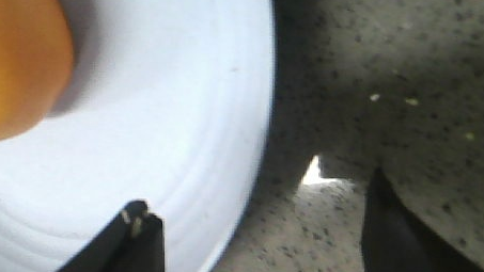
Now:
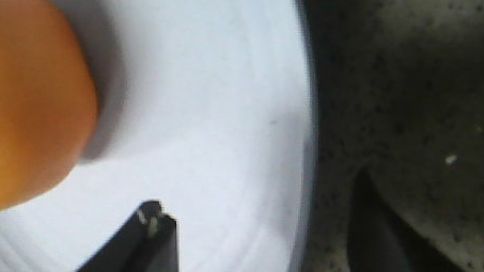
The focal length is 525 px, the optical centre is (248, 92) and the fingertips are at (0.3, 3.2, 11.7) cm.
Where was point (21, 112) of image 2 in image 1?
[16, 45]
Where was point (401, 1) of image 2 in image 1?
out of view
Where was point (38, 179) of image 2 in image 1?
[20, 116]
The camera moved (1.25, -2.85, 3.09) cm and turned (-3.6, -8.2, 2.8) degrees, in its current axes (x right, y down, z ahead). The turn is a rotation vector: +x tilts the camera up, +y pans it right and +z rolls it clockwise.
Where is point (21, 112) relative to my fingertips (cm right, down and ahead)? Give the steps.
Match in image 1: (16, 45)
Lens distortion: small
Without the rotation = (16, 45) rotated by (3.6, 8.2, -2.8) degrees = (97, 24)
Disparity in y = 24 - 112 = -88 px
Pixels from centre = 24 - 92 = -68 px
Depth = (focal length · move down - pixels from centre · move ahead) / disparity = (525 · (-2.85) - (-68) · 3.09) / (-88) = (-1496.25 - (-210.12)) / (-88) = -1286.13 / (-88) = 14.6 cm
Right of the camera = (x - centre x) · depth / focal length = (21 - 248) · 14.6 / 525 = -6.3 cm
Down from the camera = (y - centre y) · depth / focal length = (112 - 92) · 14.6 / 525 = 0.6 cm
Offset = (right, down, depth) - fingertips = (-6.3, 0.6, 14.6) - (0.3, 3.2, 11.7) = (-6.6, -2.6, 2.9) cm
Between the fingers? no
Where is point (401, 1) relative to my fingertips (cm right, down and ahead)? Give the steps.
Match in image 1: out of view, so can't triangulate
Estimated depth ≈ 13.0 cm
Right of the camera = (x - centre x) · depth / focal length = (401 - 248) · 13.0 / 525 = 3.8 cm
Down from the camera = (y - centre y) · depth / focal length = (1 - 92) · 13.0 / 525 = -2.3 cm
Offset = (right, down, depth) - fingertips = (3.8, -2.3, 13.0) - (0.3, 3.2, 11.7) = (3.5, -5.5, 1.3) cm
Between the fingers? no
